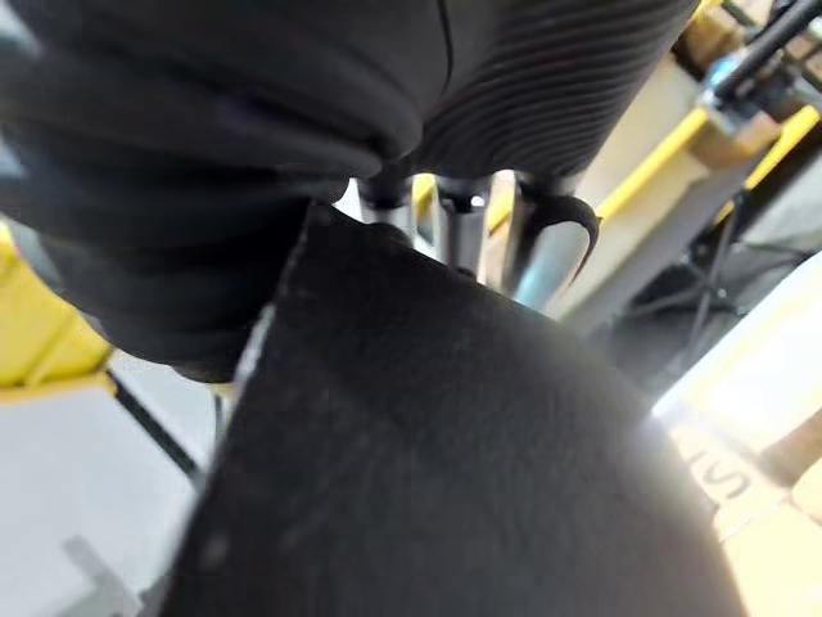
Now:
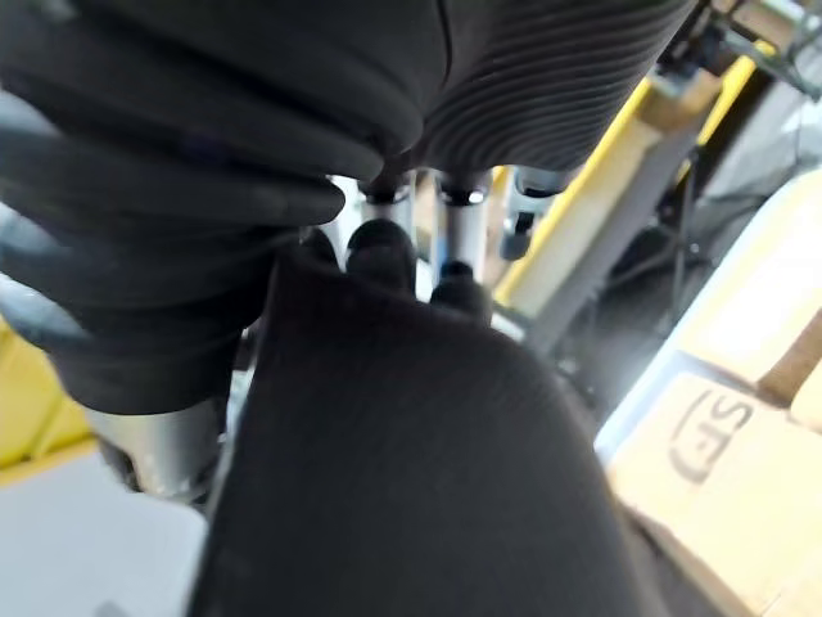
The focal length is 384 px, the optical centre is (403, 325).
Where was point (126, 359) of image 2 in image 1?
on the gripper
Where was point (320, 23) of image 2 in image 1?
on the gripper
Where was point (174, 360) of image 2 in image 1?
on the gripper
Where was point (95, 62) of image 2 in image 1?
on the gripper
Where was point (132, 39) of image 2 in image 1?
on the gripper
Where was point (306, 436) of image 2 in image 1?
on the gripper
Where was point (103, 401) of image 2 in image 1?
on the gripper
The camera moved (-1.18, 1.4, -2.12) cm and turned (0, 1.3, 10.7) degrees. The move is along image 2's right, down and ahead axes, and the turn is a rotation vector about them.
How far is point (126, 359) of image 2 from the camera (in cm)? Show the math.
Same point in image 1: it moves with the camera, so can't triangulate
Estimated depth ≈ 6.6 cm
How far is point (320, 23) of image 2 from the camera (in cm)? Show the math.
Same point in image 1: it moves with the camera, so can't triangulate
Estimated depth ≈ 4.3 cm
